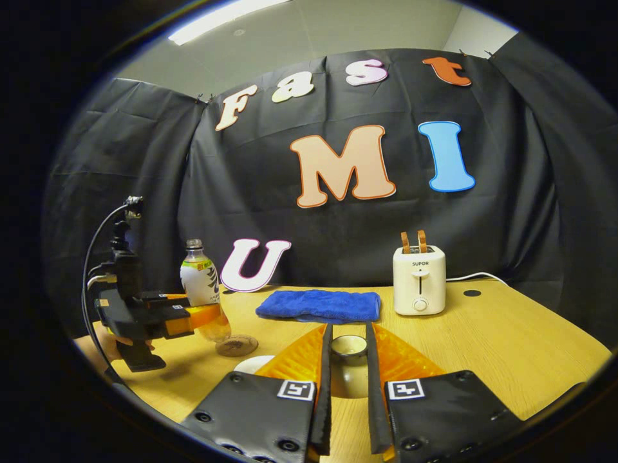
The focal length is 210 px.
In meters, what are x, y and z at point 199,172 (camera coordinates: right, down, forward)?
(-0.698, -0.405, 1.105)

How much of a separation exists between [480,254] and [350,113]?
0.826 meters

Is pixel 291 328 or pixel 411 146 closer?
pixel 291 328

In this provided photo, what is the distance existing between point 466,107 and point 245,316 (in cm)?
116.5

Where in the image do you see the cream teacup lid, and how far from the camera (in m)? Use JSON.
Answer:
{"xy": [349, 350], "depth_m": 0.108}

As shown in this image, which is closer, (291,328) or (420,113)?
(291,328)

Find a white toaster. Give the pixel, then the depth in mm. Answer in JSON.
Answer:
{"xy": [418, 288], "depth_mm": 398}

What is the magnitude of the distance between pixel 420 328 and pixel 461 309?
0.146 m

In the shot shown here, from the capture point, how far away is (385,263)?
2.336 feet

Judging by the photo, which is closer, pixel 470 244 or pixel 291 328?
pixel 291 328

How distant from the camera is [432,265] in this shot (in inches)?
15.10

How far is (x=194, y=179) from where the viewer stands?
1.106 m

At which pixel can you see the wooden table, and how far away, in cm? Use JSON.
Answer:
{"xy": [504, 341], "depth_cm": 18.8}

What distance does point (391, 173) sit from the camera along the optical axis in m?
0.675

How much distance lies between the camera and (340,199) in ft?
2.507

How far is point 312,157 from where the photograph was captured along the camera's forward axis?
0.797 m

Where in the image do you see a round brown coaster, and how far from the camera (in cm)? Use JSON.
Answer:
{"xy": [237, 346], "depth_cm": 36.3}

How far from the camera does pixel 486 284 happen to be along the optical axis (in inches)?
18.49

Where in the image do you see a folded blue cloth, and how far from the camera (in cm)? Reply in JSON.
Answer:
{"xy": [320, 305], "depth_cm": 50.0}

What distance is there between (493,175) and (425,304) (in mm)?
555

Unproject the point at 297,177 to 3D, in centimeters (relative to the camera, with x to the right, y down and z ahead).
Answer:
(-5.3, -25.3, 82.7)

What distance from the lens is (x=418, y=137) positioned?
615 mm
